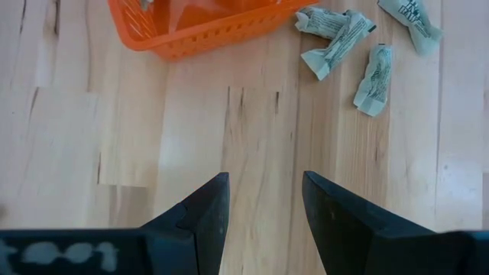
Operator: How far are the tips of the gripper jaws from the pale green Stevia packet at [322, 58]?
Robot: roughly 0.116 metres
Operator: What is the vertical displacement of the orange tray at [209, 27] from the gripper axis in the gripper's frame?
Robot: 0.066 metres up
Operator: Before approaching the green-and-white packet at [370, 96], how far must I move horizontally and vertically to be lined up?
Robot: 0.086 metres to the right, 0.022 metres up
Operator: In this wrist-cam shot, is the orange tray right of the fingers?
Robot: no
Operator: How far should I advance the hand so its fingertips are level with the green-and-white packet at [370, 96]?
Robot: roughly 0.094 metres
Operator: Find the distance between the orange tray and the camera.
Robot: roughly 0.127 metres
